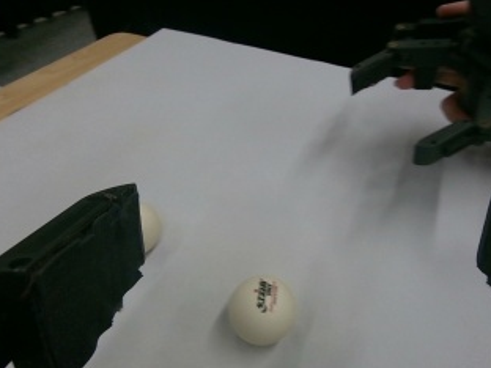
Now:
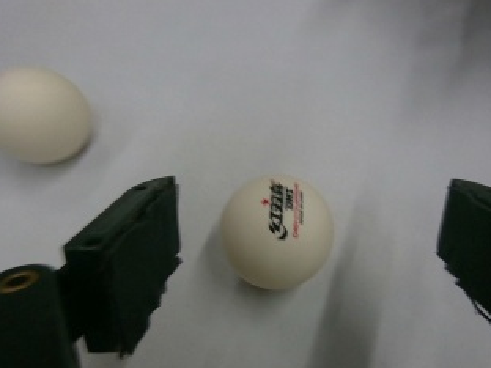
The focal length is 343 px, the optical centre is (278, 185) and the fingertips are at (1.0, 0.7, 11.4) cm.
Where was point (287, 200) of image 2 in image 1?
[268, 290]
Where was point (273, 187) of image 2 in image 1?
[260, 283]
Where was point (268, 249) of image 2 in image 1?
[254, 317]
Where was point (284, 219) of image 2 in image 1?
[265, 301]
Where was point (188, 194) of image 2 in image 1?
[209, 283]
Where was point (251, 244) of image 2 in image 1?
[245, 314]
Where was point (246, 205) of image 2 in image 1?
[244, 292]
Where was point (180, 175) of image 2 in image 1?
[205, 271]
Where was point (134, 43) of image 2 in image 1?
[186, 178]
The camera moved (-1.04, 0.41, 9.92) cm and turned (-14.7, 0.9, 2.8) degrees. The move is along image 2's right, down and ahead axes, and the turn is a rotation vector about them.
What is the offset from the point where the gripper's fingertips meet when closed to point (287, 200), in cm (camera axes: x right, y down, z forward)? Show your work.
Match in image 1: (268, 290)
Lens distortion: small
With the camera's turn undone = (268, 290) rotated by (14.7, -0.9, -2.8) degrees = (266, 199)
Shift in x = 266 - 287 = -21 px
Pixels from centre = 266 - 278 = -12 px
Depth = (focal length × move right - pixels from centre × move ahead) / shift = (343 × (-1.04) - (-12) × 9.92) / (-21) = (-356.72 - (-119.04)) / (-21) = -237.68 / (-21) = 11.3 cm
Right of the camera = (x - centre x) × depth / focal length = (287 - 278) × 11.3 / 343 = 0.3 cm
Down from the camera = (y - centre y) × depth / focal length = (200 - 185) × 11.3 / 343 = 0.5 cm
Offset = (right, down, depth) - fingertips = (0.3, 0.5, 11.3) - (1.0, 0.7, 11.4) = (-0.7, -0.2, -0.1) cm
Would closing now pinch that exact spot? yes
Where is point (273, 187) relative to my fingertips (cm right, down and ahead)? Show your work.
Match in image 1: (260, 283)
Lens distortion: small
With the camera's turn undone = (260, 283) rotated by (14.7, -0.9, -2.8) degrees = (258, 193)
Shift in x = 258 - 273 = -15 px
Pixels from centre = 258 - 278 = -20 px
Depth = (focal length × move right - pixels from centre × move ahead) / shift = (343 × (-1.04) - (-20) × 9.92) / (-15) = (-356.72 - (-198.4)) / (-15) = -158.32 / (-15) = 10.6 cm
Right of the camera = (x - centre x) × depth / focal length = (273 - 278) × 10.6 / 343 = -0.2 cm
Down from the camera = (y - centre y) × depth / focal length = (187 - 185) × 10.6 / 343 = 0.1 cm
Offset = (right, down, depth) - fingertips = (-0.2, 0.1, 10.6) - (1.0, 0.7, 11.4) = (-1.2, -0.6, -0.8) cm
Would closing now pinch that exact spot? yes
